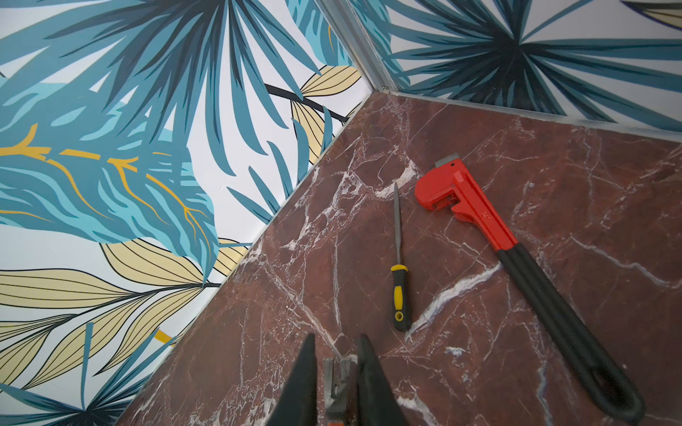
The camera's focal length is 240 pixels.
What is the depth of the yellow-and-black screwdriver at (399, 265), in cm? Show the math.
Actual size ~ 17.5 cm
Edges: (394, 183), (403, 331)
Size in the image = sqrt((403 - 394)**2 + (331 - 183)**2) = 148 px
Depth = focal length * actual size / size in the image = 240 * 17.5 / 148 = 28.4 cm
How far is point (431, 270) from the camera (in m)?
0.250
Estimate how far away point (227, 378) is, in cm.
36.0
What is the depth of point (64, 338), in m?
0.431
